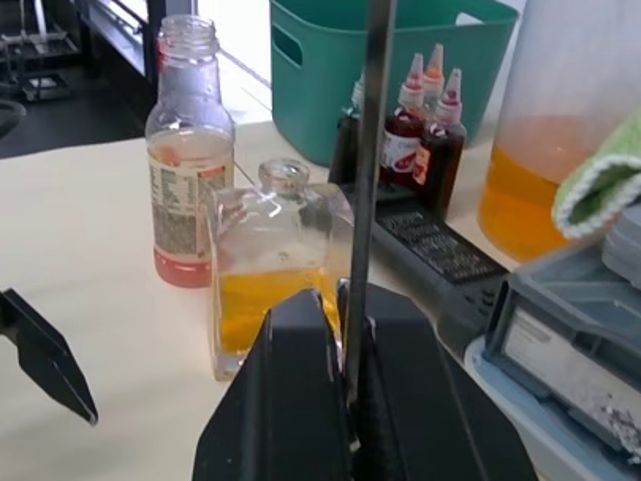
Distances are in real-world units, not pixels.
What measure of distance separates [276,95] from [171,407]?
426 millimetres

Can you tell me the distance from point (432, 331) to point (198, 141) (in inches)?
14.23

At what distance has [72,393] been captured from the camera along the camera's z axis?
0.900 ft

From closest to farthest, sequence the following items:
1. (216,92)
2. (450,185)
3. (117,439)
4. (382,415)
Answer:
1. (382,415)
2. (117,439)
3. (216,92)
4. (450,185)

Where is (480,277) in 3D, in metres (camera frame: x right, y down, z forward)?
(0.119, 0.028, 0.476)

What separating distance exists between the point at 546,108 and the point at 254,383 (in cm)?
48.0

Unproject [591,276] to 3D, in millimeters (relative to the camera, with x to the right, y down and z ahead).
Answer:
(160, 21, 381)

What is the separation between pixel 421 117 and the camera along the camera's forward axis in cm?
57.0

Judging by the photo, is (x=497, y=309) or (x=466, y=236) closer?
(x=497, y=309)

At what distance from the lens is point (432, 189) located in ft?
1.860

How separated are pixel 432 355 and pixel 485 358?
0.342 meters

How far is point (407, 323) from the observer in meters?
0.079

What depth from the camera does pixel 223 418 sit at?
0.226ft

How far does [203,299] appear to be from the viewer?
0.467 metres

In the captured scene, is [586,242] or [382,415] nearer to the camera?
[382,415]

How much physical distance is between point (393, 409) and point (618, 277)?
357mm

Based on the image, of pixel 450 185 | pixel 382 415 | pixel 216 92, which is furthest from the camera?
pixel 450 185

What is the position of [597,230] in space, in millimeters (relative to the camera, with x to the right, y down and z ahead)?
(163, -6, 381)

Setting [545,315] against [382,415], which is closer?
[382,415]

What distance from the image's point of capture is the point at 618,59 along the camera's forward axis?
0.450m

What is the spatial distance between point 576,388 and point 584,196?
0.380ft

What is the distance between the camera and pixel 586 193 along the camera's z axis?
389 mm

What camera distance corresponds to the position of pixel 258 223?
14.30 inches
